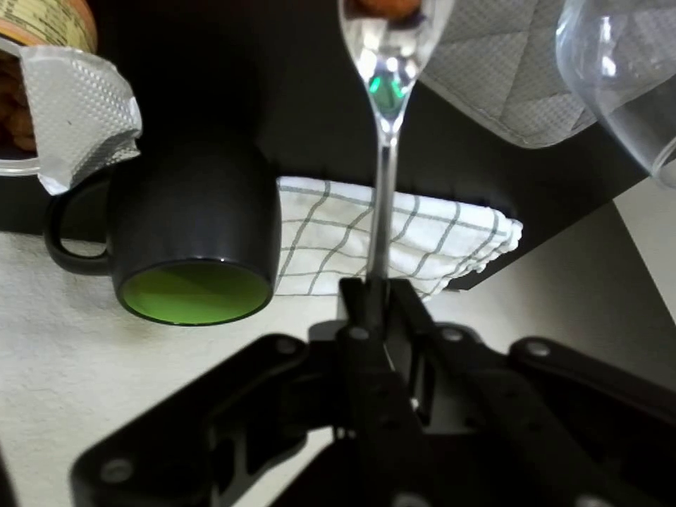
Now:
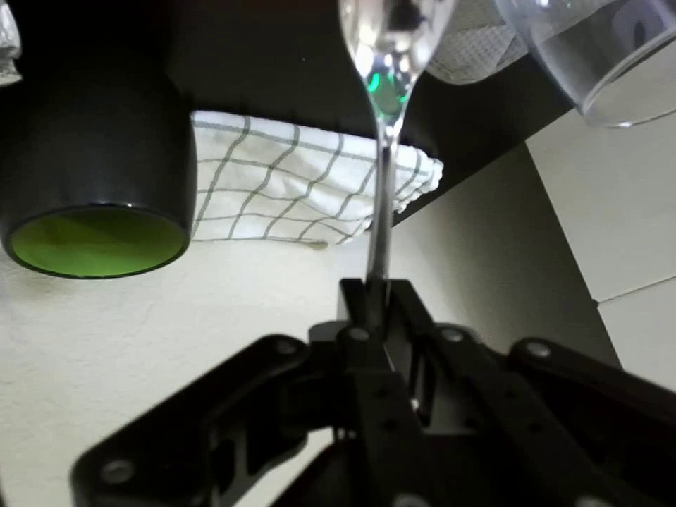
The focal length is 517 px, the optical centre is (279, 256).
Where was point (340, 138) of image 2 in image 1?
[416, 200]
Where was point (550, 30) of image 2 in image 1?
[617, 101]
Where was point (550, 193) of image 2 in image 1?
[644, 255]
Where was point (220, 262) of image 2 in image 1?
[300, 317]
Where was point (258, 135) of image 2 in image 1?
[337, 197]
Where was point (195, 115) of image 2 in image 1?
[281, 181]
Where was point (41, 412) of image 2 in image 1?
hidden
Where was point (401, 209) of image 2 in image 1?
[480, 268]
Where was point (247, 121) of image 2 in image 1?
[328, 185]
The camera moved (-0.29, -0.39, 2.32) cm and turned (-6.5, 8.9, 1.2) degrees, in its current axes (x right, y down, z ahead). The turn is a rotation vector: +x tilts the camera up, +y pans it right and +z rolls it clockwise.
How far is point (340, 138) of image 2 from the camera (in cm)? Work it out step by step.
In image 1: (416, 200)
Lens distortion: small
Without the rotation = (416, 200) rotated by (6.5, -8.9, -1.2) degrees = (333, 140)
Parallax in x = 333 - 340 = -7 px, too small to triangulate
Depth by eye ~ 38.8 cm
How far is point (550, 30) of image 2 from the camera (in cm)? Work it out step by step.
In image 1: (617, 101)
Lens distortion: small
Without the rotation = (617, 101) rotated by (6.5, -8.9, -1.2) degrees = (519, 45)
Parallax in x = 519 - 550 = -31 px
Pixels from centre = 519 - 279 = 240 px
Depth = (focal length * move right - pixels from centre * move ahead) / parallax = (517 * (-0.29) - 240 * 2.32) / (-31) = (-149.93 - 556.8) / (-31) = -706.73 / (-31) = 22.8 cm
